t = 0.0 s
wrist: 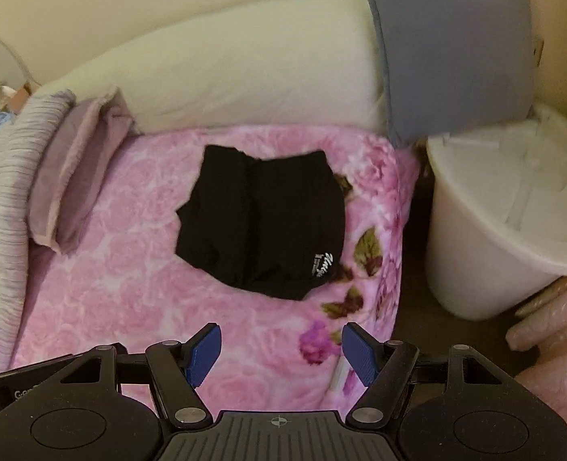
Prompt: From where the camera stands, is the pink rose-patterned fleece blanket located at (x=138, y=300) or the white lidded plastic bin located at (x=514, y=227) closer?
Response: white lidded plastic bin

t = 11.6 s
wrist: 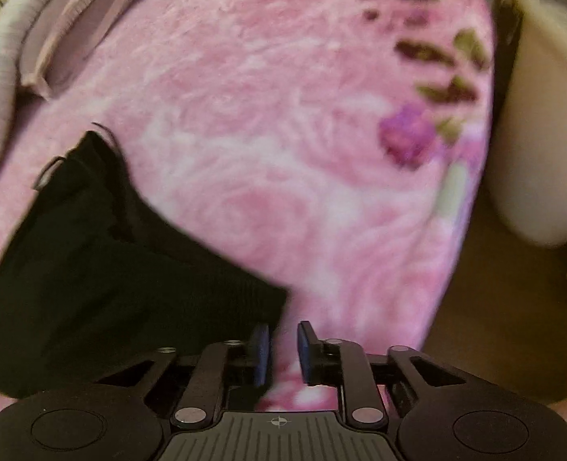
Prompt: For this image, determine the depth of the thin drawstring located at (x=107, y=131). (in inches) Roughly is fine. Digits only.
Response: 14

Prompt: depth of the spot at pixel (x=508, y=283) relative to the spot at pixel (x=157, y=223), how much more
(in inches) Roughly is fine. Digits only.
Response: 14

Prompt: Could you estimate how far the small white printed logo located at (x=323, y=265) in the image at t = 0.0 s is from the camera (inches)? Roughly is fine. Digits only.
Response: 18

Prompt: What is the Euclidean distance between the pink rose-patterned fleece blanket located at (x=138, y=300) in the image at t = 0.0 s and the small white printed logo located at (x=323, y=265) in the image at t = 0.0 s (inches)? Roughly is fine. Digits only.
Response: 15

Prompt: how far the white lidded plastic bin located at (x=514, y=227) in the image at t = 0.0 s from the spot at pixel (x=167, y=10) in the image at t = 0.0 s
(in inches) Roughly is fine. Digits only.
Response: 38

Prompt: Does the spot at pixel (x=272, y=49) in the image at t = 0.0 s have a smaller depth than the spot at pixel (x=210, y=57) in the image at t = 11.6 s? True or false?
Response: false

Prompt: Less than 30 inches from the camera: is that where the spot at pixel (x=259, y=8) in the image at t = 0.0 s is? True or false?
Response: true

